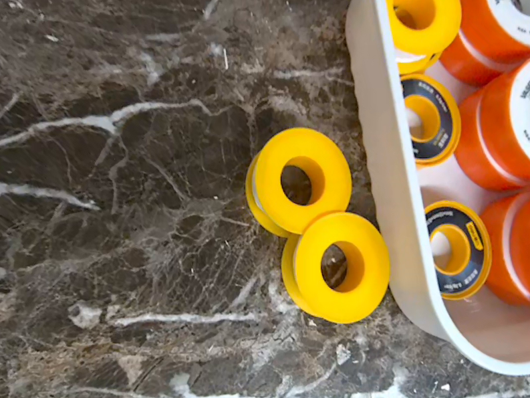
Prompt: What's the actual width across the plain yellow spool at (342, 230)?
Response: 2.2 inches.

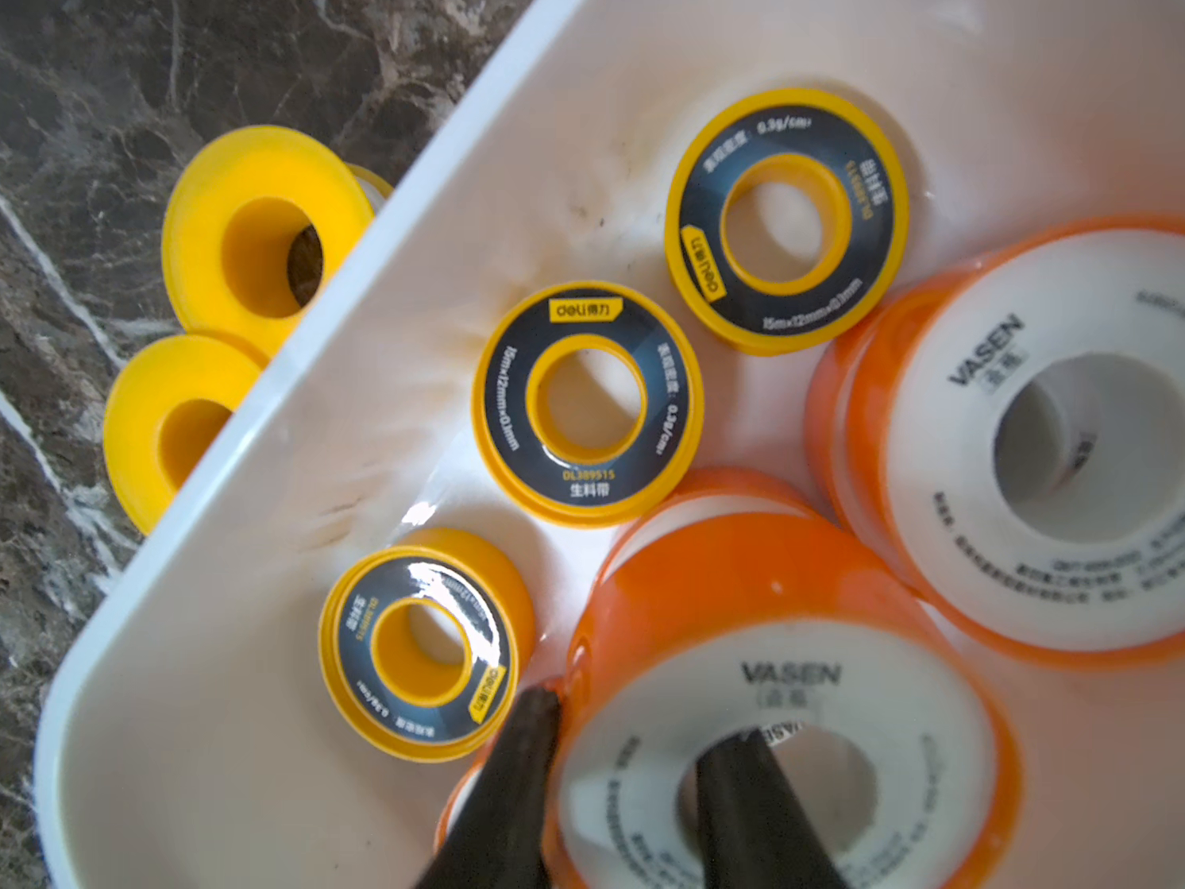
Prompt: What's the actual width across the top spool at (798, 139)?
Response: 2.1 inches.

